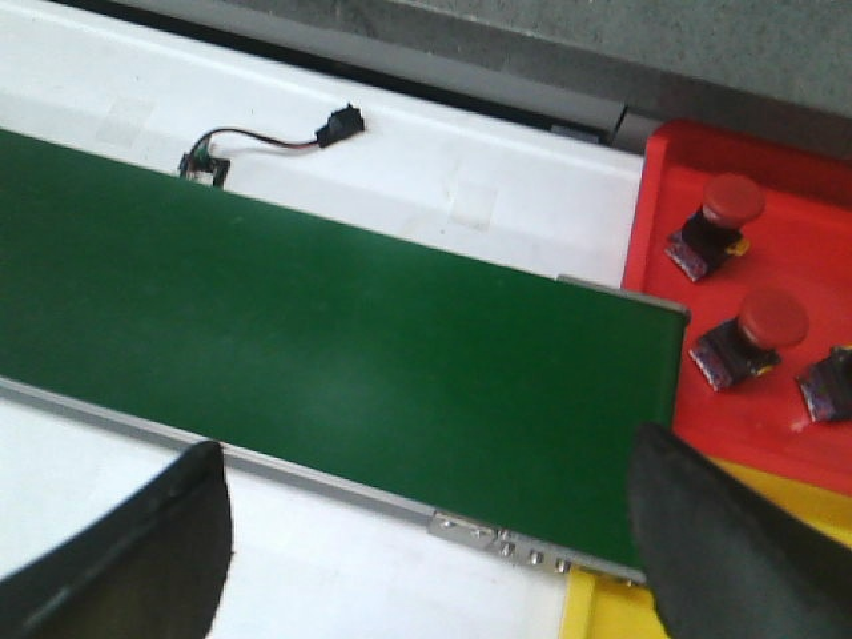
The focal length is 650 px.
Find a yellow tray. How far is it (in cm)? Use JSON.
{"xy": [602, 614], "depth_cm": 36.8}
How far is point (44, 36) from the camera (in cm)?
54.7
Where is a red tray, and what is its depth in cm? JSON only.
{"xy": [799, 238], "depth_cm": 48.5}
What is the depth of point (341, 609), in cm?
36.8
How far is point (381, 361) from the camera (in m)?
0.359
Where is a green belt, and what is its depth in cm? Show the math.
Location: (308, 333)
Edge pixels: (292, 461), (352, 228)
Size in the image = √((352 − 292)² + (461 − 228)²) = 241 px
Actual size ≈ 14.1 cm
Distance from the camera = focal length × actual size ÷ size in the image = 650 × 14.1 ÷ 241 = 38.0 cm
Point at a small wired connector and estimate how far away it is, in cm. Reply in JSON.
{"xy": [333, 127], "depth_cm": 50.3}
